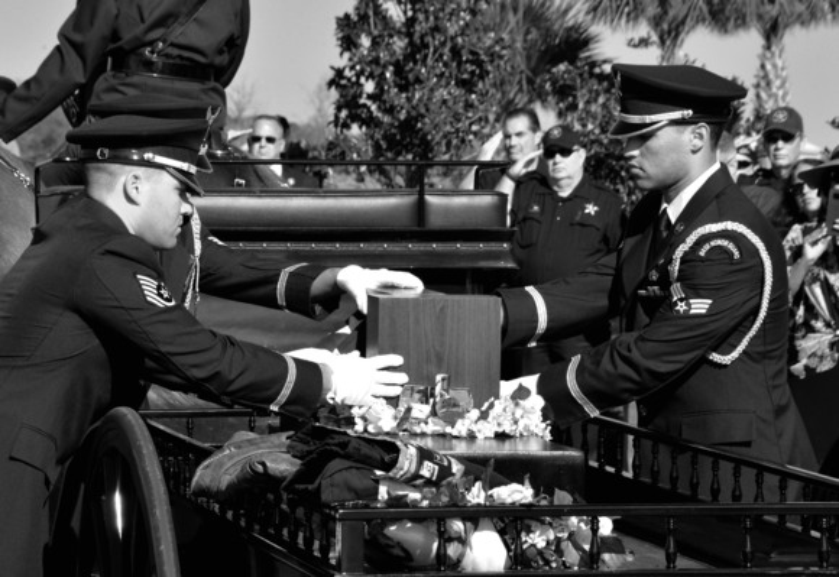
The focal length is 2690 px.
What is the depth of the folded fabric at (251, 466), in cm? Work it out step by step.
Endpoints: (191, 494), (300, 460)
Physical size ~ 25.6 cm
Size in pixels = sqrt((300 - 191)**2 + (494 - 460)**2) = 114 px
Distance = focal length * physical size / size in pixels = 2690 * 25.6 / 114 = 604.1 cm
